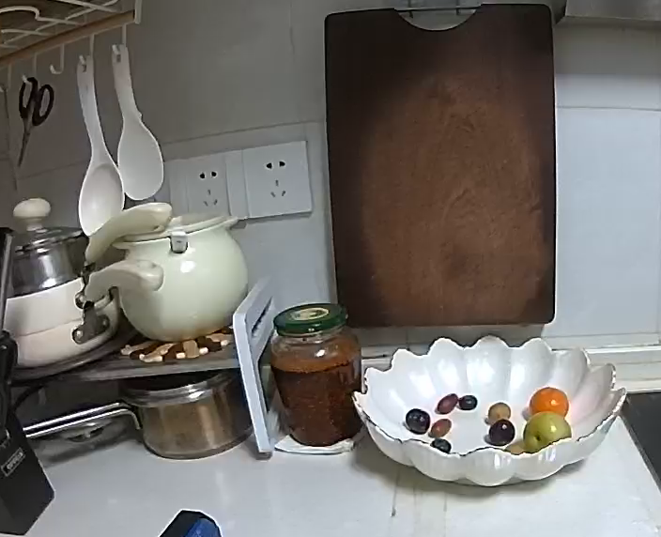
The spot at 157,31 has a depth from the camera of 723 millimeters.
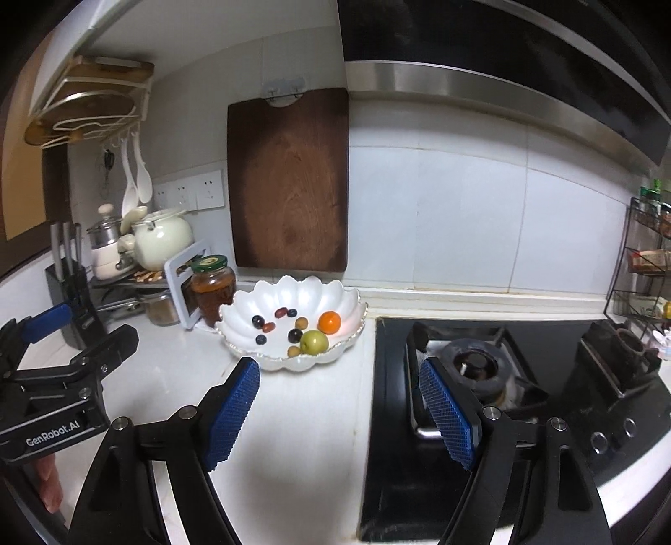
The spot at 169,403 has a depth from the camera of 328 millimeters.
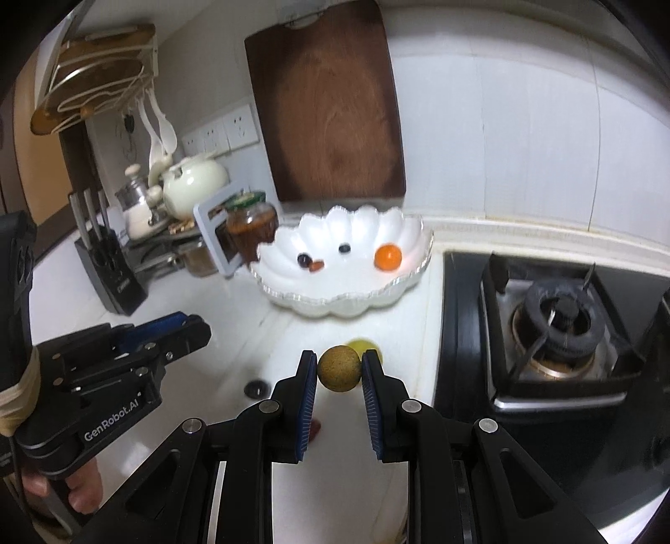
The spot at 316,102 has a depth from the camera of 370 millimeters.
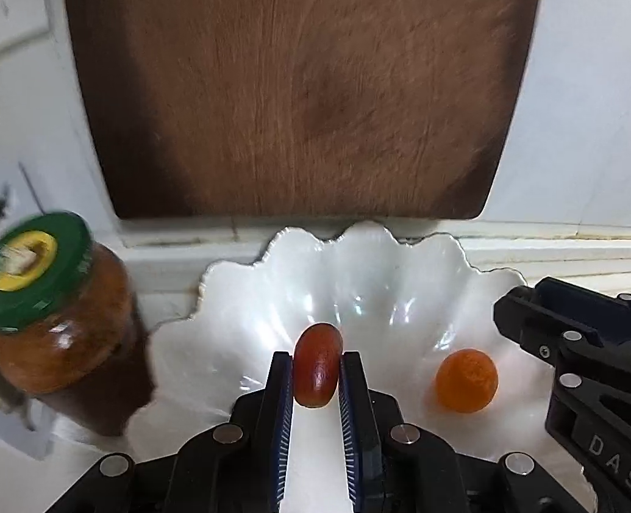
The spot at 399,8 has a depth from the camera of 161 millimeters.
